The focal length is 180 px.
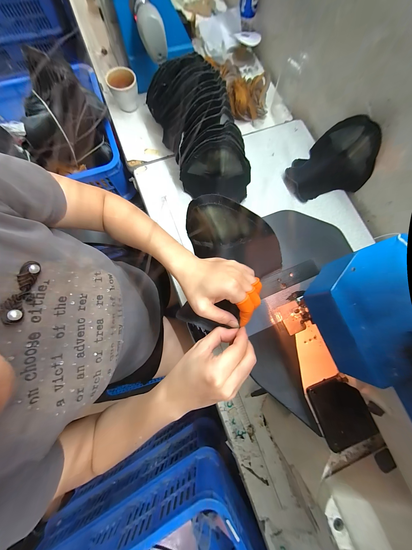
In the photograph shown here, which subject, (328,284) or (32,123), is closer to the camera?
(328,284)

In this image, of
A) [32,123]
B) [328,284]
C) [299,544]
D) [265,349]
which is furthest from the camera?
[32,123]

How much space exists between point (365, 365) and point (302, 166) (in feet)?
1.778

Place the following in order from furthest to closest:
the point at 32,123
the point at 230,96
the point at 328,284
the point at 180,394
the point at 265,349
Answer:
the point at 230,96
the point at 32,123
the point at 265,349
the point at 180,394
the point at 328,284

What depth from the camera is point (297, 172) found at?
501 millimetres

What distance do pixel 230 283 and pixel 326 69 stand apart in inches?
23.62

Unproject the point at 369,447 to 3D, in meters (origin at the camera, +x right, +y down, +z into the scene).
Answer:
(0.210, 0.222, 0.232)

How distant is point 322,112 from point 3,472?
2.832 feet

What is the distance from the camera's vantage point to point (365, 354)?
14.9 cm

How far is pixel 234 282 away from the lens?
0.710ft

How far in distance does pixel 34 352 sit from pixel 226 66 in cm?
79.0

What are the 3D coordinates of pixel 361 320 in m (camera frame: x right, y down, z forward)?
(0.132, 0.038, 0.152)

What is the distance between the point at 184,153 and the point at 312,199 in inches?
14.05

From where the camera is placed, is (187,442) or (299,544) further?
(187,442)

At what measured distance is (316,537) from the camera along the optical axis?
35.1cm

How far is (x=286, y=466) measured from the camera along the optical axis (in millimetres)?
372

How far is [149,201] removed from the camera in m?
0.497

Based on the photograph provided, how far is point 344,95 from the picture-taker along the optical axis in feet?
1.400

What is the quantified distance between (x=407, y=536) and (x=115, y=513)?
0.595 metres

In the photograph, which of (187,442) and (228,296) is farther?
(187,442)

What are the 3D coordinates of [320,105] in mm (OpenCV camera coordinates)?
(310, -458, 488)

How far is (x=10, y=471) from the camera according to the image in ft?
0.547

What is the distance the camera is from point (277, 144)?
1.699 feet
